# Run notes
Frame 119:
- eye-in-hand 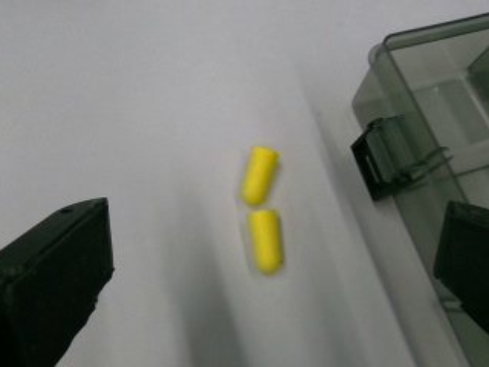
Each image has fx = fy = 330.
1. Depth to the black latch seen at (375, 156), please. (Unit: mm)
130 mm
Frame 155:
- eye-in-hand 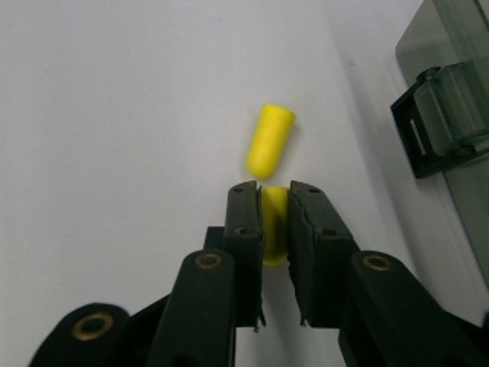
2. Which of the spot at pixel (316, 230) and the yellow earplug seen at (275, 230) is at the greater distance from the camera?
the yellow earplug seen at (275, 230)
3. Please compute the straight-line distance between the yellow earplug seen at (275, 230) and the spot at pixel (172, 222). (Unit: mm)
42 mm
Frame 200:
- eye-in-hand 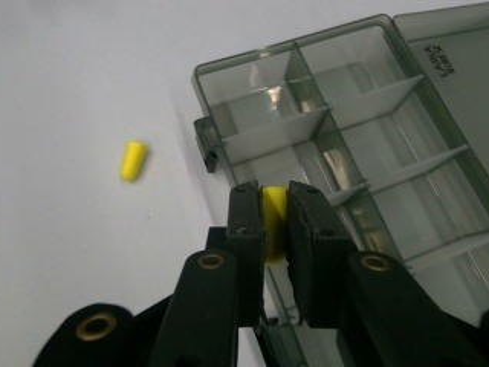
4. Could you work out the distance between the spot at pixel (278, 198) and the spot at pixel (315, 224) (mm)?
23 mm
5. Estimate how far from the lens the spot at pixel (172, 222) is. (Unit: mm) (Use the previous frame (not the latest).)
116 mm
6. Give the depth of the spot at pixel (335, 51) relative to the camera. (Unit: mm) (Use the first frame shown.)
174 mm
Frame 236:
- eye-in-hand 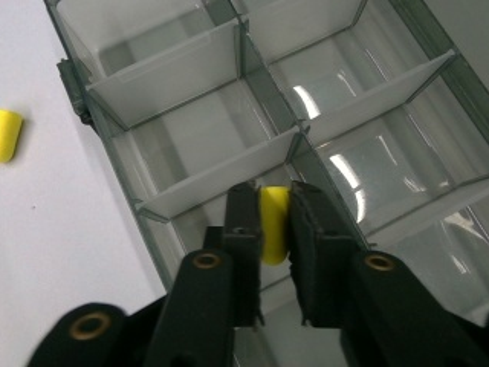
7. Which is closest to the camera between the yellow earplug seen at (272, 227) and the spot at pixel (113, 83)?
the yellow earplug seen at (272, 227)
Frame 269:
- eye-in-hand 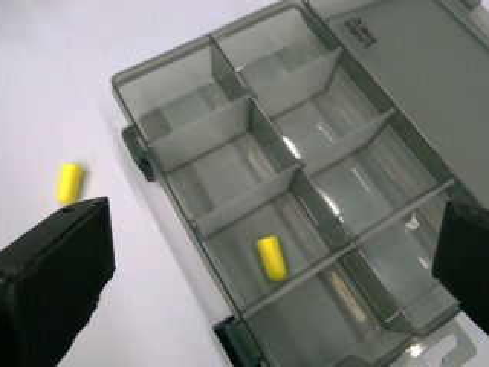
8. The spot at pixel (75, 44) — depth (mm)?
246 mm
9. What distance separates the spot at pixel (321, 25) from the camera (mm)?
205 mm
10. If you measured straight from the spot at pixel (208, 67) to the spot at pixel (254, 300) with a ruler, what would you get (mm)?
150 mm
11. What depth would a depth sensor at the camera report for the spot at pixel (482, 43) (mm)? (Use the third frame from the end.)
250 mm
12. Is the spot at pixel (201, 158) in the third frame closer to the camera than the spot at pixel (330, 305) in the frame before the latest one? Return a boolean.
false
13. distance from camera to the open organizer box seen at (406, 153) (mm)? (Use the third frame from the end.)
225 mm
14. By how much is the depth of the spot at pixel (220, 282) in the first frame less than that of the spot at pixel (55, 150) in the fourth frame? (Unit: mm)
25 mm
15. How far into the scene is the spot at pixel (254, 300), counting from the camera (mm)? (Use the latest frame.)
187 mm
